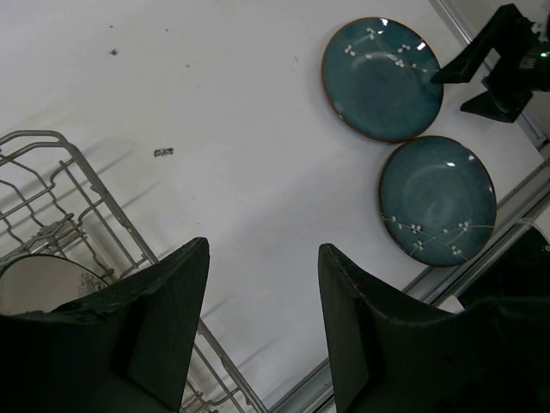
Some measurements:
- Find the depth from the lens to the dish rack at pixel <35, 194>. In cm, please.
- Roughly 45.4 cm.
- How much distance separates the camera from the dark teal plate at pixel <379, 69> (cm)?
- It's 56.7 cm away.
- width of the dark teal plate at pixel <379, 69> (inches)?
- 8.4 in, roughly.
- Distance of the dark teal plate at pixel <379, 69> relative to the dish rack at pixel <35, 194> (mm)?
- I'd say 558 mm.
